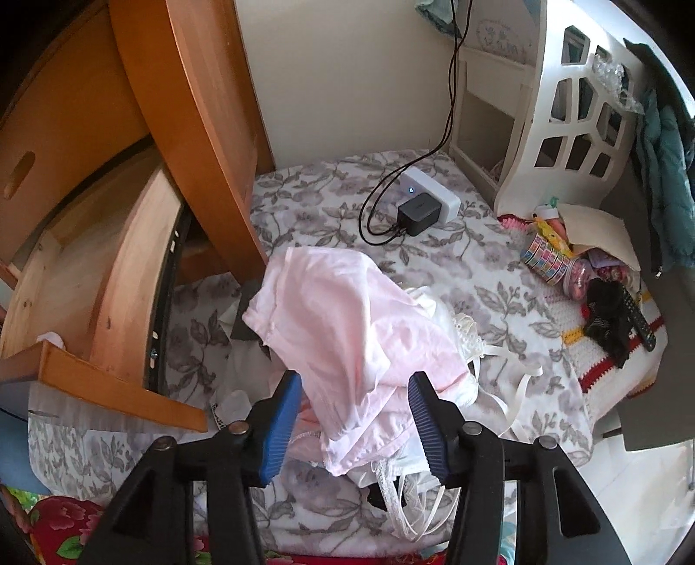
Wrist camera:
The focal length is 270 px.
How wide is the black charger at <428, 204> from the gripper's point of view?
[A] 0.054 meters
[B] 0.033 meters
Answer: [A]
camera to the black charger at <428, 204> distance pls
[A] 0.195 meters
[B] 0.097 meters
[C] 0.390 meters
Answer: [C]
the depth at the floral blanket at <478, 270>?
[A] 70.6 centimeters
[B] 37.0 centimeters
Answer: [B]
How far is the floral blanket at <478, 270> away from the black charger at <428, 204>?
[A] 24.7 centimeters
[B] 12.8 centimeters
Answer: [B]
